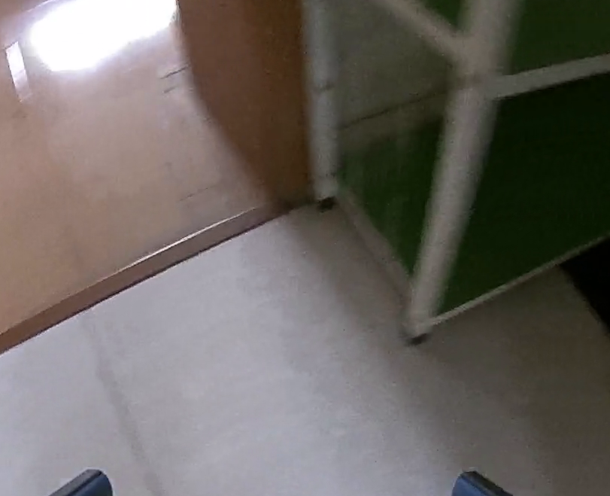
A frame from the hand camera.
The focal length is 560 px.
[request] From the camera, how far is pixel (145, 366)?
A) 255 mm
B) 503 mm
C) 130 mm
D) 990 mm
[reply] B) 503 mm
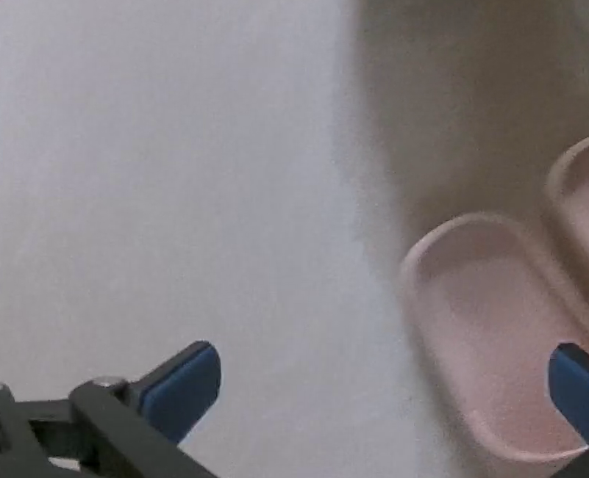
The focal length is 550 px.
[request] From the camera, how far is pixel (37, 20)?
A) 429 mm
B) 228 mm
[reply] A) 429 mm
